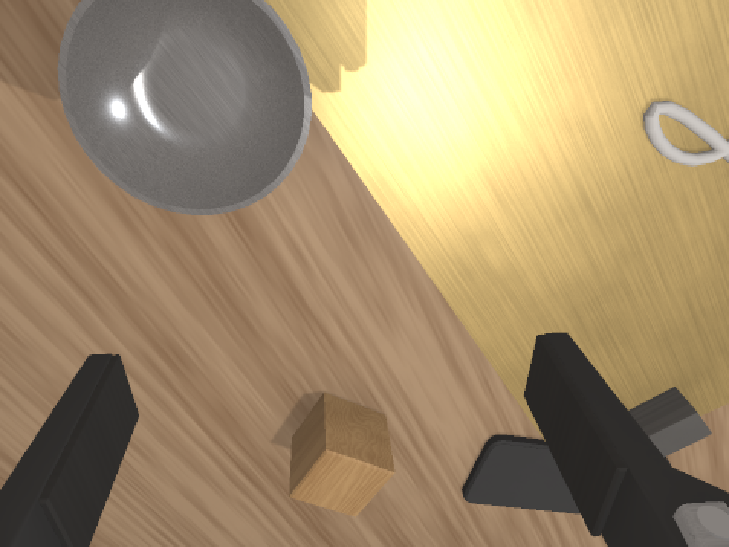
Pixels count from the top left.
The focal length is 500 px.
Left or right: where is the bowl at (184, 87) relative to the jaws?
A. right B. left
B
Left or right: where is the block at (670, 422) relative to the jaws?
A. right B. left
A
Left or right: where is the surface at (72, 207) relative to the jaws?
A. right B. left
B
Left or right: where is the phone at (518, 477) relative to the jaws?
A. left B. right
B
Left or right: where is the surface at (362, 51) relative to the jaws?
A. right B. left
A
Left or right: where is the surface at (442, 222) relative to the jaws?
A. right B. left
A
